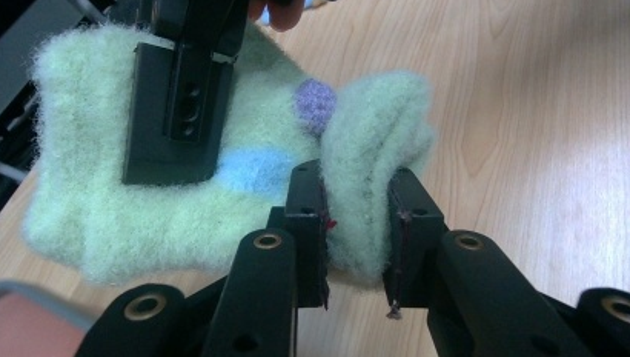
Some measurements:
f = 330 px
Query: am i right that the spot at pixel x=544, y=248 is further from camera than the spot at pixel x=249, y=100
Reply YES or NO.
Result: YES.
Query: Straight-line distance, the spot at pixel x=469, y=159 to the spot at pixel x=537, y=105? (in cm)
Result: The spot at pixel x=537, y=105 lies at a distance from the spot at pixel x=469, y=159 of about 6.2 cm.
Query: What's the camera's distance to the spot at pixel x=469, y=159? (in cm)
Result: In this image, the depth of the spot at pixel x=469, y=159 is roughly 22.8 cm.
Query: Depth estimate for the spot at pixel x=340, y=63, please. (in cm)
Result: Measured from the camera, the spot at pixel x=340, y=63 is 31.2 cm away.
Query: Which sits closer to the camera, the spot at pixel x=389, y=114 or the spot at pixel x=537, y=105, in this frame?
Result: Of the spot at pixel x=389, y=114 and the spot at pixel x=537, y=105, the shallower in depth is the spot at pixel x=389, y=114.
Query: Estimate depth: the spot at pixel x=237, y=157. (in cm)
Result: The spot at pixel x=237, y=157 appears at a camera distance of 9.6 cm.
